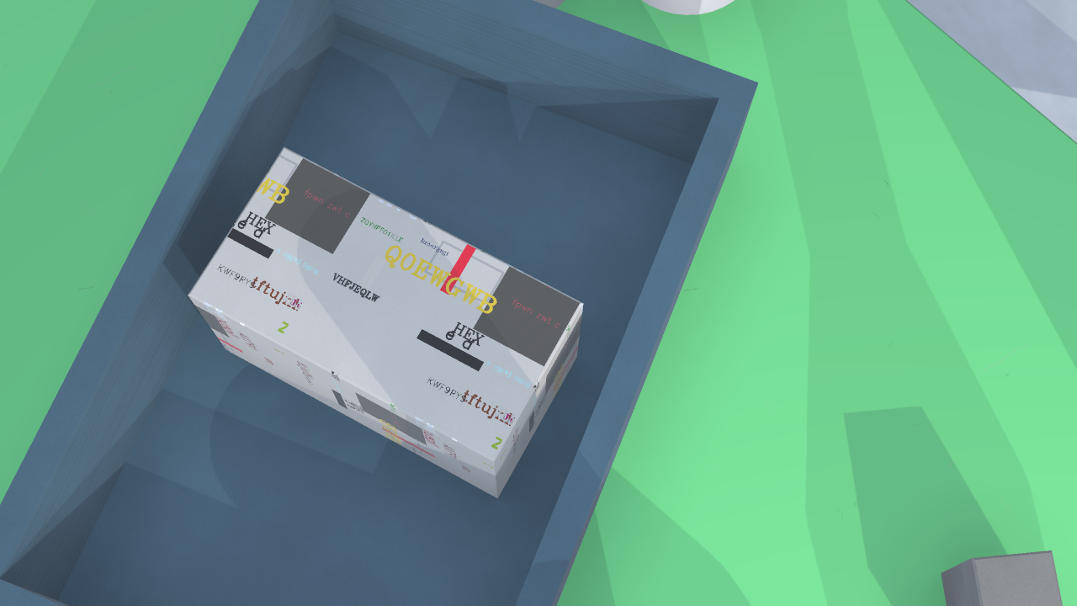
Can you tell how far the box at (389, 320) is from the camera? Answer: 56.8 centimeters
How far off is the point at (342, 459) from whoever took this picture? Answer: 63.1 centimeters
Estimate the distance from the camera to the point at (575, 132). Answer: 67.6 centimeters
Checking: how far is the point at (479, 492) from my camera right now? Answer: 62.7 centimeters
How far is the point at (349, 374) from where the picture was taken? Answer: 56.1 centimeters
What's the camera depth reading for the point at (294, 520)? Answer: 62.3 centimeters
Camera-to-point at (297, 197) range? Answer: 58.2 centimeters
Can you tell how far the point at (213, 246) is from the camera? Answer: 63.4 centimeters
